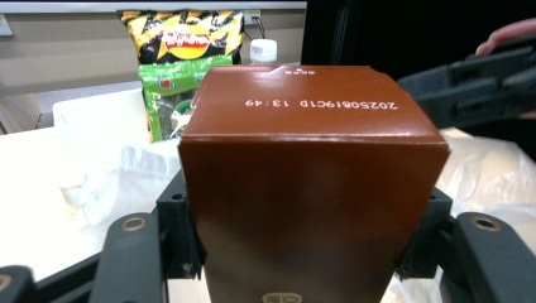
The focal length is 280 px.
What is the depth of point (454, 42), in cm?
103.0
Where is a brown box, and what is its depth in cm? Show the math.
Position in the image: (310, 183)
Endpoints: (187, 184), (434, 184)
Apparent size = 434 - 187 = 247 px
True size ≈ 5.2 cm
Depth = focal length · true size / apparent size = 280 · 5.2 / 247 = 5.9 cm
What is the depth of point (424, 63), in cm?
114.9
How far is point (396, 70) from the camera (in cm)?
126.8
